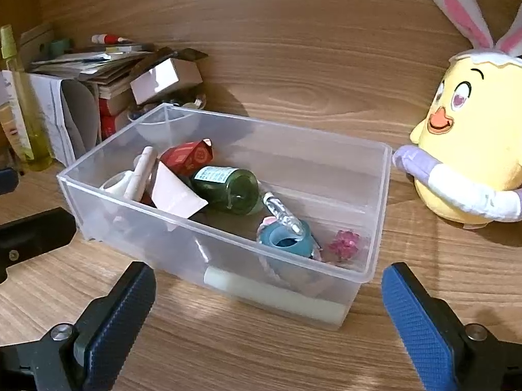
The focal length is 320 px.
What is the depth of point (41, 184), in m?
0.355
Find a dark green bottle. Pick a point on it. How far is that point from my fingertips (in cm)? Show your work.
Where the fingertips would meet: pixel (269, 270), depth ≈ 12.9 cm
Dark green bottle: pixel (231, 188), depth ≈ 26.7 cm
Ahead = object depth − fingertip depth = 26.7 − 12.9 = 13.8 cm
Right of the fingertips ≈ -3.1 cm
Down from the fingertips ≈ -3.2 cm
Distance = √(ahead² + right² + down²) = √(13.8² + (-3.1)² + (-3.2)²) = 14.5 cm
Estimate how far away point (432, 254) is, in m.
0.263
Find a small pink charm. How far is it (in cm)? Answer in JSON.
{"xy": [344, 244], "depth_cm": 27.0}
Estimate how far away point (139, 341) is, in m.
0.197
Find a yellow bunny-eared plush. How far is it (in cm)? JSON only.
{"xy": [484, 124], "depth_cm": 21.8}
